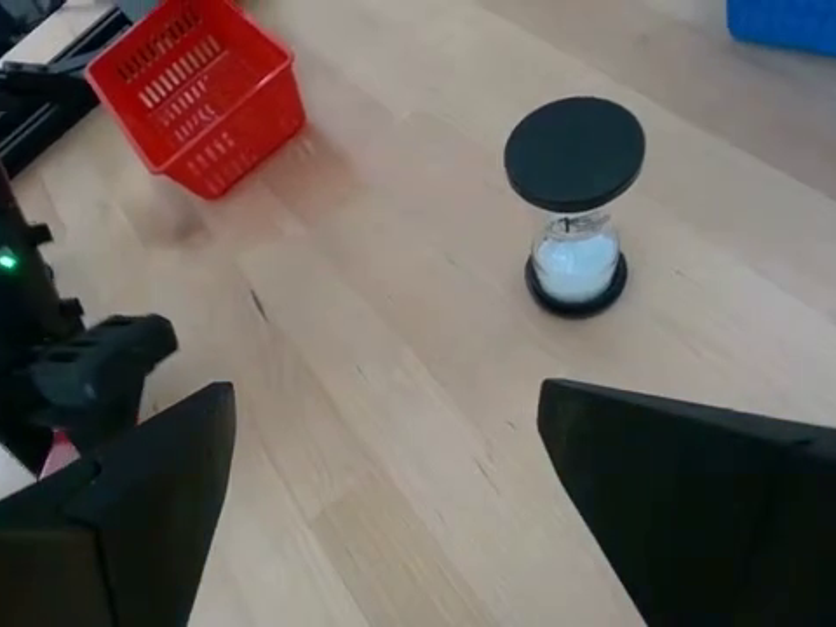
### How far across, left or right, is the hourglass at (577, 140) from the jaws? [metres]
right: 0.072

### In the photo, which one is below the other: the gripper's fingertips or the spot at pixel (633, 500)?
the spot at pixel (633, 500)

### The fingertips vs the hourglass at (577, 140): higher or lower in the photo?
lower

